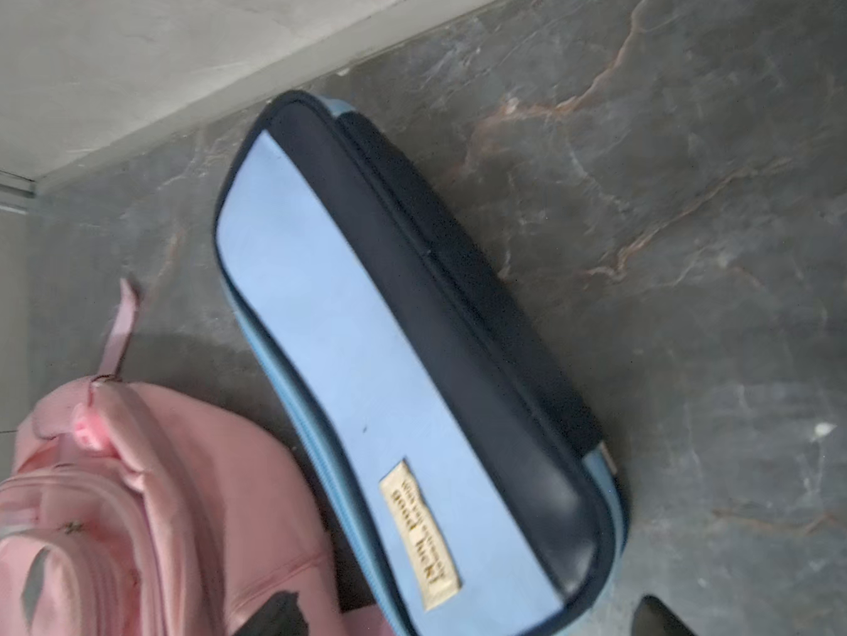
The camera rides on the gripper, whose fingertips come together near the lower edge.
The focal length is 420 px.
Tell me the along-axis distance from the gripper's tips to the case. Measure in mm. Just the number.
79

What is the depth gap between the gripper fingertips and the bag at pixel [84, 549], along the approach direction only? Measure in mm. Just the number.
98

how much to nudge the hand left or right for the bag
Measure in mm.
199 left

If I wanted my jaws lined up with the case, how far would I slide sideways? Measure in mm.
21 left

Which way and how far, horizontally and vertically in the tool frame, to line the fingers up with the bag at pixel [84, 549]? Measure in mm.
199 left and 89 down

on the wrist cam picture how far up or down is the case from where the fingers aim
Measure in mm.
6 up

